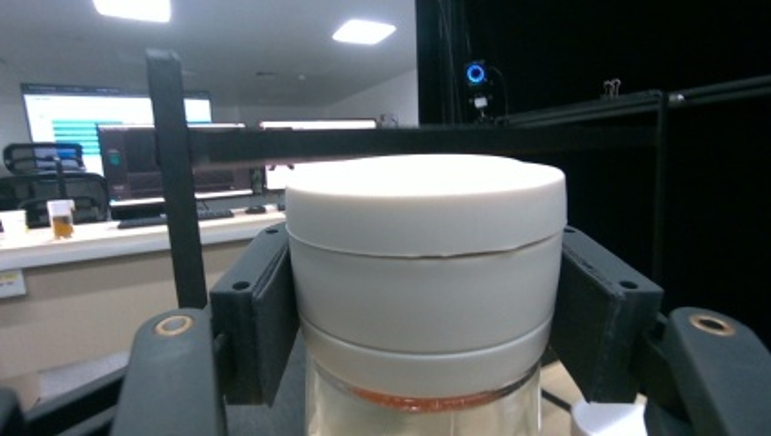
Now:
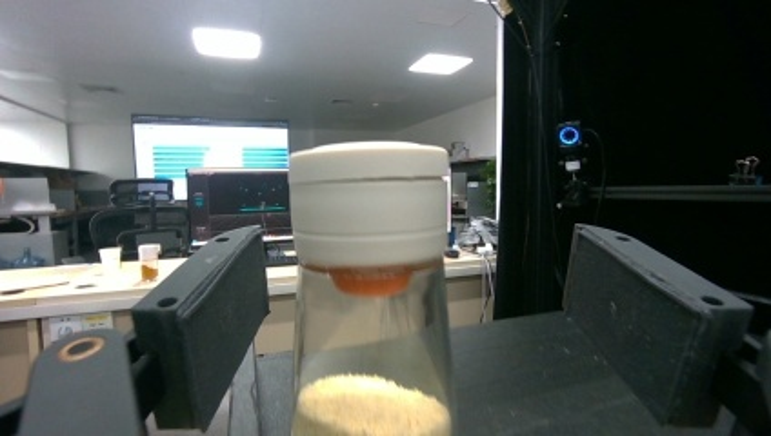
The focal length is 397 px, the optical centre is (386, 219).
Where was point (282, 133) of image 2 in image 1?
[204, 104]
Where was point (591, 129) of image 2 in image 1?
[495, 68]
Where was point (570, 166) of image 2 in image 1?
[478, 103]
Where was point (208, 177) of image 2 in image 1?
[123, 133]
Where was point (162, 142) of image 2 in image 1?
[63, 116]
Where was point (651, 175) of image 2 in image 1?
[544, 104]
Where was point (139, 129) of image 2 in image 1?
[32, 101]
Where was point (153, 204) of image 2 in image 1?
[60, 170]
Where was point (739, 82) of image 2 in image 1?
[603, 16]
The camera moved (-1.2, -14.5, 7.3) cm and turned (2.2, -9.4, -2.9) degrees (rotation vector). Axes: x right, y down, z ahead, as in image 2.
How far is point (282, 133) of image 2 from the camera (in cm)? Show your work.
Match in image 1: (204, 104)
Lens distortion: small
Corrected for the turn = (204, 104) rotated by (-2.2, 9.4, 2.9) degrees = (284, 120)
Disparity in y = 120 − 133 = -13 px
Pixels from centre = 120 − 219 = -99 px
Depth = (focal length × move down − pixels from centre × move ahead) ÷ disparity = (397 × (-14.5) − (-99) × 7.3) ÷ (-13) = (-5756.5 − (-722.7)) ÷ (-13) = -5033.8 ÷ (-13) = 387.2 cm
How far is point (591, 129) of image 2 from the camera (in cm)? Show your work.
Match in image 1: (495, 68)
Lens distortion: small
Corrected for the turn = (495, 68) rotated by (-2.2, 9.4, 2.9) degrees = (575, 84)
Disparity in y = 84 − 129 = -45 px
Pixels from centre = 84 − 219 = -135 px
Depth = (focal length × move down − pixels from centre × move ahead) ÷ disparity = (397 × (-14.5) − (-135) × 7.3) ÷ (-45) = (-5756.5 − (-985.5)) ÷ (-45) = -4771 ÷ (-45) = 106.0 cm
